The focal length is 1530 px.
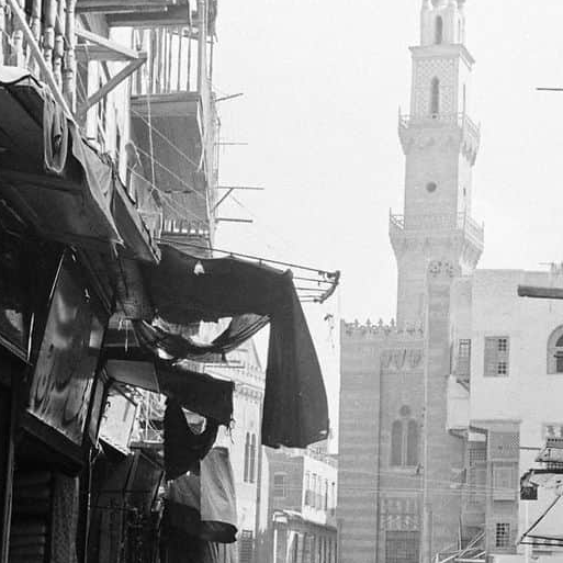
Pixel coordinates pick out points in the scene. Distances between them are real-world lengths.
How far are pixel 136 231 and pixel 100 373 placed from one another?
16.1 feet

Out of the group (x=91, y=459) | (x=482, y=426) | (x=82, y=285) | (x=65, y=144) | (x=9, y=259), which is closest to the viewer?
(x=65, y=144)

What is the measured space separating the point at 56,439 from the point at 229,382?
1.98 metres

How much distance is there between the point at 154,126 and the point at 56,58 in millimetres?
14039

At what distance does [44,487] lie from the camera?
1491 cm

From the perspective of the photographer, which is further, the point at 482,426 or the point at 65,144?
the point at 482,426

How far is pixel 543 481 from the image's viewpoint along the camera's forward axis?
41.4 m

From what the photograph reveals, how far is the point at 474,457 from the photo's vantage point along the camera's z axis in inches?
3041

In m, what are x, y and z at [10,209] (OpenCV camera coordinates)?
(-1.84, -0.49, 10.50)

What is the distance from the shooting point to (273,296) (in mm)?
12355

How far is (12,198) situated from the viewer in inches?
404

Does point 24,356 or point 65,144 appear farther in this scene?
point 24,356

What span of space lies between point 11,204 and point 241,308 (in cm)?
275

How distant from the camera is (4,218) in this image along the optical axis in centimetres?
1048

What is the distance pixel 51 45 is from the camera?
1202 cm

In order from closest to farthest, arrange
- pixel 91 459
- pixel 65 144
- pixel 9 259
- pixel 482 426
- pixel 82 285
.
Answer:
pixel 65 144
pixel 9 259
pixel 82 285
pixel 91 459
pixel 482 426

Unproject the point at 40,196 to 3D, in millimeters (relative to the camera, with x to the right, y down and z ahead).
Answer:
(-1606, -559, 10281)

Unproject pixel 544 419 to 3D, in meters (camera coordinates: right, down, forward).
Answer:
(11.47, 6.02, 66.06)

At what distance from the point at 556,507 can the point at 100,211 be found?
36.2 m

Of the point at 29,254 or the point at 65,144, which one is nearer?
the point at 65,144

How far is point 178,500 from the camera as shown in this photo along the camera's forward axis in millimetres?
21770

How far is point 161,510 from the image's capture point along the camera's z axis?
23.6 m

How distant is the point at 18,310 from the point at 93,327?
242 centimetres
